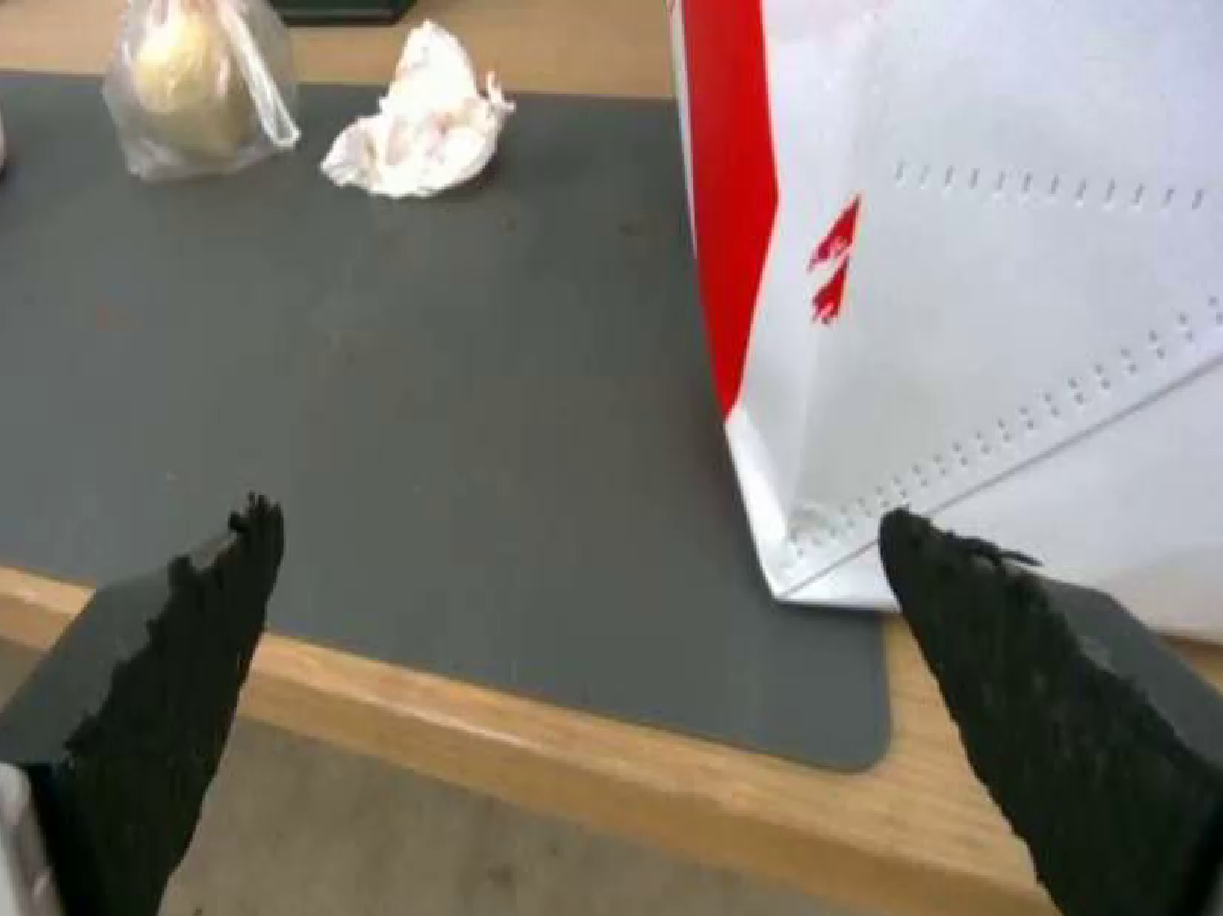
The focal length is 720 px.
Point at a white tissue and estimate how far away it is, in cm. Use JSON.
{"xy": [429, 137], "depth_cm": 42.2}
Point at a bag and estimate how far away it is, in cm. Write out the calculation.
Pixel: (198, 90)
Edges: (103, 93), (293, 76)
Apparent size = sqrt((293 - 103)**2 + (93 - 76)**2) = 191 px
Physical size ~ 11.3 cm
Depth = focal length * physical size / apparent size = 720 * 11.3 / 191 = 42.6 cm
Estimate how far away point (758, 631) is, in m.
0.22
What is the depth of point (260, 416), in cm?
30.9
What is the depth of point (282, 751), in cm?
109.8
